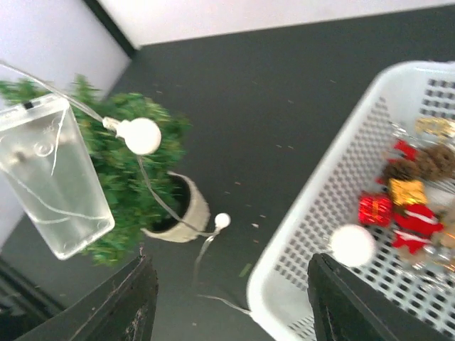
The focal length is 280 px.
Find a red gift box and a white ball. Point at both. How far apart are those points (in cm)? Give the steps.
Red gift box: at (375, 206), depth ≈ 32.2 cm
White ball: at (352, 245), depth ≈ 30.8 cm
Difference in the image plane ≈ 5.3 cm
Depth difference = 32.2 - 30.8 = 1.4 cm
Straight-line distance = √(difference in the image plane² + depth difference²) = √(5.3² + 1.4²) = 5.5 cm
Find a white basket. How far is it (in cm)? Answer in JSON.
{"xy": [411, 90], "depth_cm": 34.1}
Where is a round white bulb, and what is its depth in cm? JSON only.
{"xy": [222, 219], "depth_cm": 45.0}
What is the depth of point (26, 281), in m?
0.571
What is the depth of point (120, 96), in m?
0.303
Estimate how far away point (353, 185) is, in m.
0.347
